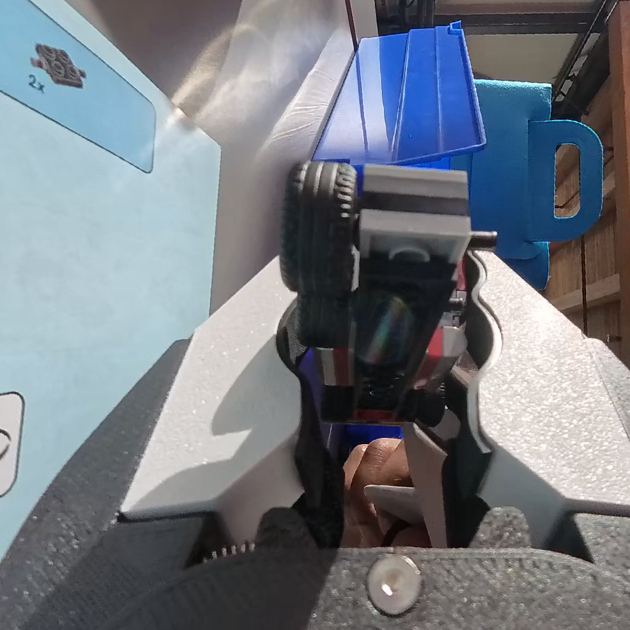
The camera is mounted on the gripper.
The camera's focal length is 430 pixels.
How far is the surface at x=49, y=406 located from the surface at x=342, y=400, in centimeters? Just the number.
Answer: 7.5
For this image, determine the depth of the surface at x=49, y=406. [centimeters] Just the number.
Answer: 8.9
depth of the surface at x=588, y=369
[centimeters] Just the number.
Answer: 7.7
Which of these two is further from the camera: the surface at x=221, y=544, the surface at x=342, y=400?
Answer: surface at x=342, y=400
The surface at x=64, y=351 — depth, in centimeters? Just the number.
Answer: 9.1
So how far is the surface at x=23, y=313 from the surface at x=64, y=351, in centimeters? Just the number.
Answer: 1.1
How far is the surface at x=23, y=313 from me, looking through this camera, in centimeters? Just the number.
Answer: 8.2
